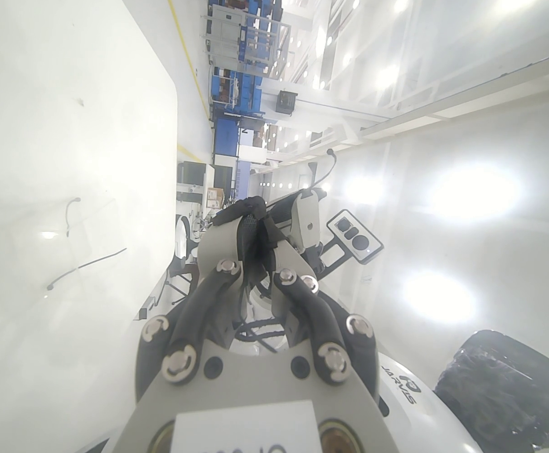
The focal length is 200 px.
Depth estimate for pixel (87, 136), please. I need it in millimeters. 256
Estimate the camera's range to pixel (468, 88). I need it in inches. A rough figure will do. 123
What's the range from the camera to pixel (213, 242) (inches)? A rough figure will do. 4
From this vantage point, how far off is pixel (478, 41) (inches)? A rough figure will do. 117
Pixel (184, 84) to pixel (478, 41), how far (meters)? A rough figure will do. 4.20
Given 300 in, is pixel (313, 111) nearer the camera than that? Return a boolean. true
